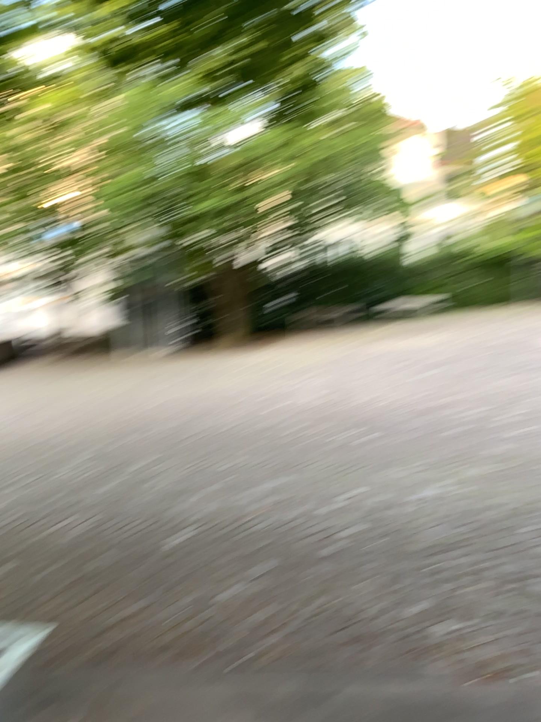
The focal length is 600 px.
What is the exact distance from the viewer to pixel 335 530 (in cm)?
416

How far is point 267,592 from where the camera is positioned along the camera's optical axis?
3.40 meters

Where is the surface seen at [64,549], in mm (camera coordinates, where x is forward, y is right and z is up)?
(4328, -1490, -1376)

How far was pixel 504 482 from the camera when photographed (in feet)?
15.3

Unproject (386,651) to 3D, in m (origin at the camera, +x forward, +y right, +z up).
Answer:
(2.72, 0.52, -1.33)

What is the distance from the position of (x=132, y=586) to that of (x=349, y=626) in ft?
4.54

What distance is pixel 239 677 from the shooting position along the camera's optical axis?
256 cm

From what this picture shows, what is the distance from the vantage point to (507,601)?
3098 millimetres

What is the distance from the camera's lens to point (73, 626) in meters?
3.18

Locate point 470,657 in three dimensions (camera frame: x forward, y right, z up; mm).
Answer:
(2633, 872, -1306)

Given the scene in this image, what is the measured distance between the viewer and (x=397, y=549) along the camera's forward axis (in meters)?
3.77

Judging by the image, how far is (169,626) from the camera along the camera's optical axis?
3.11 meters

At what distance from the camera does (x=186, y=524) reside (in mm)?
4574

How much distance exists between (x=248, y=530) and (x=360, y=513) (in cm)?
83

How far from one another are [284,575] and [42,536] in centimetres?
217
